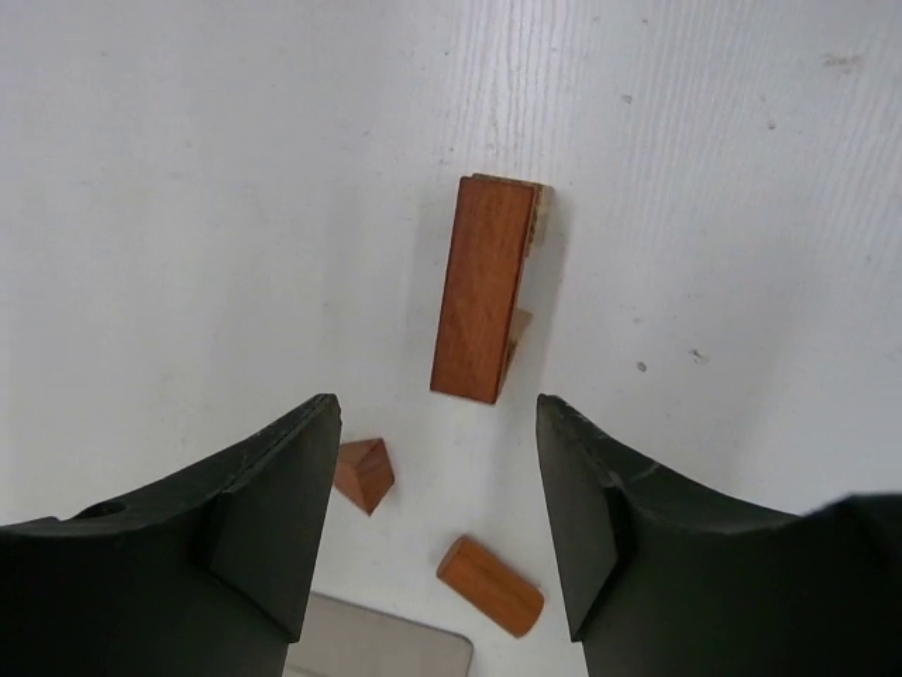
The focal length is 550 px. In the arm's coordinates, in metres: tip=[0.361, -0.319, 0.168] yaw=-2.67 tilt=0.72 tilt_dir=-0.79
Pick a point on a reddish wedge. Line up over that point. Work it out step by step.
Reddish wedge: pixel (364, 471)
Going straight down, the gripper lands at: (490, 346)
Offset right in the picture ≈ -0.080 m
Offset up in the picture ≈ -0.085 m
Picture right, in the arm's axes = (cos(yaw), sin(yaw)) = (cos(-2.67), sin(-2.67)) = (-0.891, -0.454)
Picture up, in the arm's axes = (-sin(yaw), cos(yaw)) = (0.454, -0.891)
Move = offset right * picture right + offset up * picture up = -0.080 * (-0.891, -0.454) + (-0.085) * (0.454, -0.891) = (0.033, 0.112) m
New position = tip + move = (0.361, -0.319) + (0.033, 0.112) = (0.394, -0.207) m
Length of the move = sqrt(0.033^2 + 0.112^2) = 0.117 m
Lined up to begin with (within 0.02 m)? 0.117 >= 0.02, so no
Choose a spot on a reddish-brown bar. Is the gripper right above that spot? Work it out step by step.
Reddish-brown bar: pixel (485, 289)
Going straight down, the gripper lands at: (490, 346)
Offset right in the picture ≈ -0.002 m
Offset up in the picture ≈ 0.023 m
Picture right, in the arm's axes = (cos(yaw), sin(yaw)) = (cos(-2.67), sin(-2.67)) = (-0.891, -0.454)
Picture up, in the arm's axes = (-sin(yaw), cos(yaw)) = (0.454, -0.891)
Move = offset right * picture right + offset up * picture up = -0.002 * (-0.891, -0.454) + 0.023 * (0.454, -0.891) = (0.012, -0.020) m
New position = tip + move = (0.361, -0.319) + (0.012, -0.020) = (0.373, -0.339) m
Length of the move = sqrt(0.012^2 + (-0.020)^2) = 0.023 m
Lined up (within 0.02 m)? 0.023 >= 0.02, so no
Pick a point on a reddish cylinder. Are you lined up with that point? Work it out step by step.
Reddish cylinder: pixel (492, 586)
Going straight down, the gripper lands at: (490, 346)
Offset right in the picture ≈ -0.010 m
Offset up in the picture ≈ -0.152 m
Picture right, in the arm's axes = (cos(yaw), sin(yaw)) = (cos(-2.67), sin(-2.67)) = (-0.891, -0.454)
Picture up, in the arm's axes = (-sin(yaw), cos(yaw)) = (0.454, -0.891)
Move = offset right * picture right + offset up * picture up = -0.010 * (-0.891, -0.454) + (-0.152) * (0.454, -0.891) = (-0.060, 0.140) m
New position = tip + move = (0.361, -0.319) + (-0.060, 0.140) = (0.301, -0.179) m
Length of the move = sqrt((-0.060)^2 + 0.140^2) = 0.152 m
Lined up (within 0.02 m)? 0.152 >= 0.02, so no
